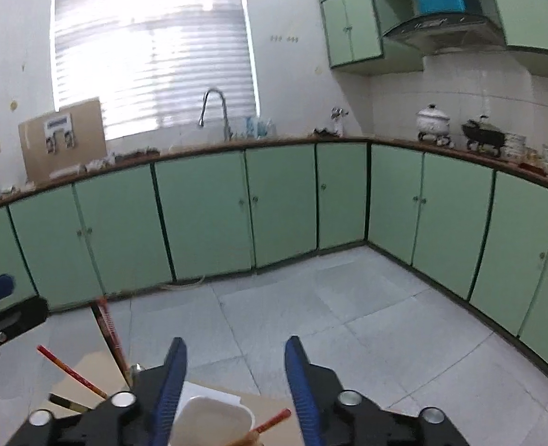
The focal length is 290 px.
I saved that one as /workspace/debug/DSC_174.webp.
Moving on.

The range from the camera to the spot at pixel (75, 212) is one hundred twenty-six centimetres.
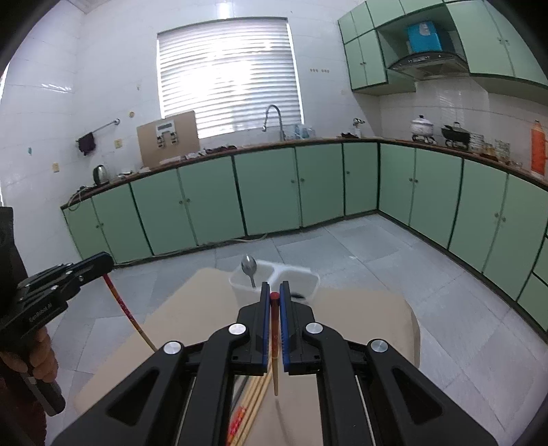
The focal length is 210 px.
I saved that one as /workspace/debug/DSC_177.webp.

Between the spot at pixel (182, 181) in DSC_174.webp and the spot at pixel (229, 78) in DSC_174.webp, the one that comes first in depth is the spot at pixel (182, 181) in DSC_174.webp.
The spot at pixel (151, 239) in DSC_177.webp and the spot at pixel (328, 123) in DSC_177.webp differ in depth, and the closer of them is the spot at pixel (151, 239) in DSC_177.webp.
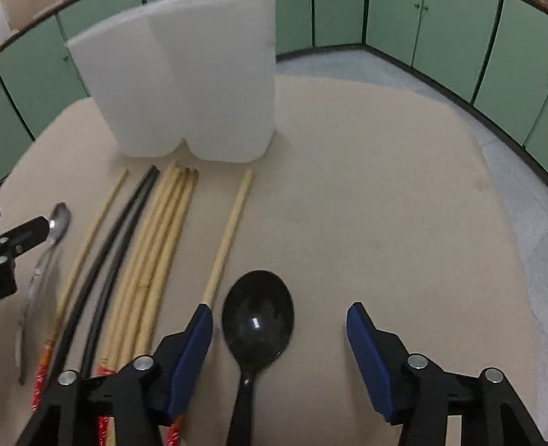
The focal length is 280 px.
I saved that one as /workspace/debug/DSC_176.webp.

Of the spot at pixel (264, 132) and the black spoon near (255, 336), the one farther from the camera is the spot at pixel (264, 132).
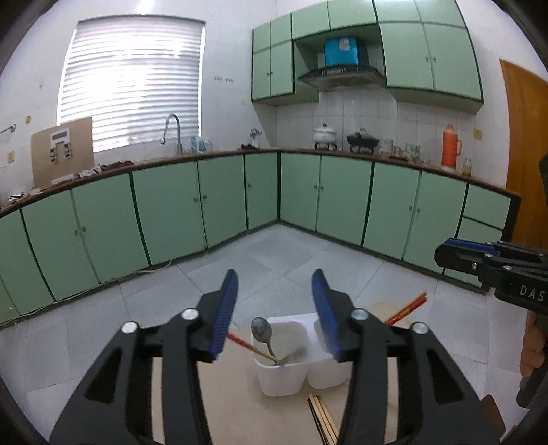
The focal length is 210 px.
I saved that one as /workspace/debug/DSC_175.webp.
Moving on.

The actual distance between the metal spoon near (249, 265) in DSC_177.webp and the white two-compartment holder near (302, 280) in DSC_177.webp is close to ten centimetres.
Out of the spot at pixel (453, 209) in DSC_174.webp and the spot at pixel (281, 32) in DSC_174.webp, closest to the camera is the spot at pixel (453, 209) in DSC_174.webp.
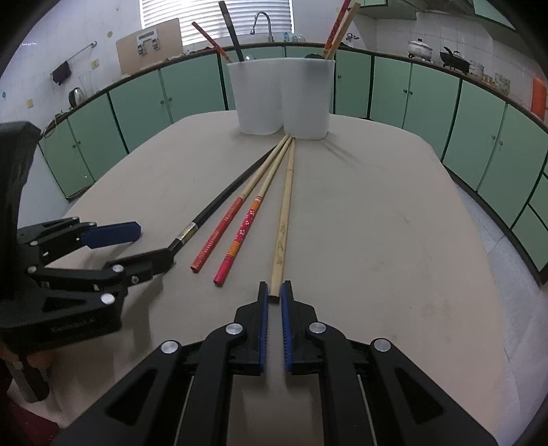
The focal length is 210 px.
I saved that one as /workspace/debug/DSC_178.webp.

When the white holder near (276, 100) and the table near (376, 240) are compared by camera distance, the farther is the white holder.
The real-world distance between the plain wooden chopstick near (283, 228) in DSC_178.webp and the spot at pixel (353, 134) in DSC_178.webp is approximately twenty-four centimetres.
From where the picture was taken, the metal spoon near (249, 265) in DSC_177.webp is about thirty-nine centimetres away.
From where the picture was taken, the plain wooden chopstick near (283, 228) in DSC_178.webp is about sixteen centimetres away.
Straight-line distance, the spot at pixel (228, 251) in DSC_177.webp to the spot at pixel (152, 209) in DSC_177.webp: seventy-three centimetres.
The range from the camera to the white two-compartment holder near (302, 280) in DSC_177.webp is thirty-six centimetres.
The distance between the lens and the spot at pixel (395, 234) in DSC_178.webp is fifteen centimetres.
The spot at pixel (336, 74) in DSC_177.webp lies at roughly one hundred eighty-three centimetres from the camera.
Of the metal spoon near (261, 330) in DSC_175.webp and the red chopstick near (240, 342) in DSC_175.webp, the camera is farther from the metal spoon.
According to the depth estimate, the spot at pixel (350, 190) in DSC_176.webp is nineteen centimetres from the camera.
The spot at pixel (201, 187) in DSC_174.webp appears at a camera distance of one hundred forty-nine centimetres.
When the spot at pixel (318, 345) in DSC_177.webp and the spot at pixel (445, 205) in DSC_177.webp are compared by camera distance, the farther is the spot at pixel (445, 205) in DSC_177.webp.
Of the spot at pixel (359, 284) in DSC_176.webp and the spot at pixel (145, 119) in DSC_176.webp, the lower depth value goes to the spot at pixel (359, 284) in DSC_176.webp.
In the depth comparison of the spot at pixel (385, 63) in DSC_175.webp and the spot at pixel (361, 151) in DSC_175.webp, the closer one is the spot at pixel (385, 63) in DSC_175.webp.
